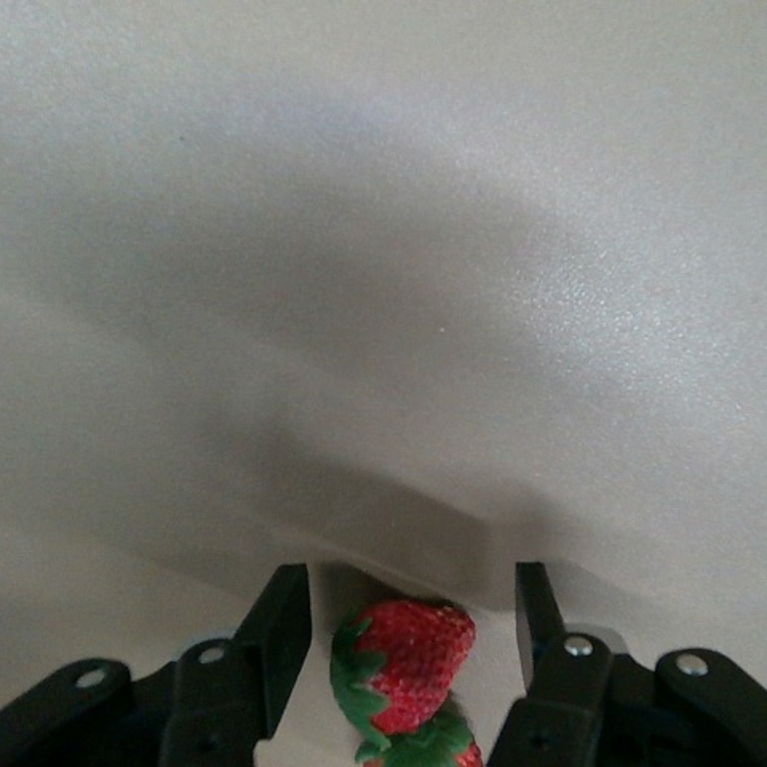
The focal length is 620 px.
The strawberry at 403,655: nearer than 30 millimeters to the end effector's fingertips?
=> Yep
